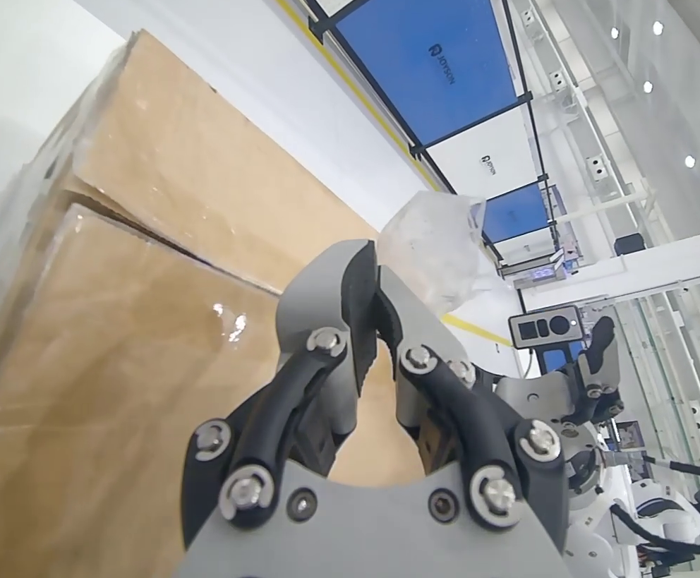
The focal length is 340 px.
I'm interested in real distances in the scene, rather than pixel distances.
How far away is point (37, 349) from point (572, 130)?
7.474 meters

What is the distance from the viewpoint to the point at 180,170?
0.155 m

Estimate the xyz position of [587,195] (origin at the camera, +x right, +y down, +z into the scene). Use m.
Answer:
(4.246, -1.675, 5.582)

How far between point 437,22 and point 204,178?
2.597 meters

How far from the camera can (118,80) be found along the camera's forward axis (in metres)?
0.142

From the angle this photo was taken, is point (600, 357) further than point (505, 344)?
No

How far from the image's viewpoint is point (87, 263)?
0.112m

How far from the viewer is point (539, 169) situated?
11.313ft

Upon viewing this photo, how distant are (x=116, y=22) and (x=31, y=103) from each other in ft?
3.581

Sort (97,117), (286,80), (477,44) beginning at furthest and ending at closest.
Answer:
(477,44), (286,80), (97,117)

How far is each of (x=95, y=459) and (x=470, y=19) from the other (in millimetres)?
2779

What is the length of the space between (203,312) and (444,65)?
2.854 m

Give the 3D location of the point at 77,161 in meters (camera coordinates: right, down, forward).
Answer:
(-0.095, -0.044, 0.116)

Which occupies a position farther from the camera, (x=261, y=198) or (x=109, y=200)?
(x=261, y=198)

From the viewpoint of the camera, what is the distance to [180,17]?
1.185m

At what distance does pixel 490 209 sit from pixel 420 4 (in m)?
2.710

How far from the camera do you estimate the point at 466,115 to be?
9.096 feet

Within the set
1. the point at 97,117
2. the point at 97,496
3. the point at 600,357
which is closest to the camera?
the point at 97,496

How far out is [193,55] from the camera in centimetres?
120.5

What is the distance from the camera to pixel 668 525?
48.74 inches

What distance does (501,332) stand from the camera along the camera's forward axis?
4208 millimetres

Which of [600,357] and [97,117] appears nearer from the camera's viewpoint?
[97,117]

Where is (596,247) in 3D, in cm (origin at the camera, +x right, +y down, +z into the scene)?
(444.4, -74.1, 567.4)
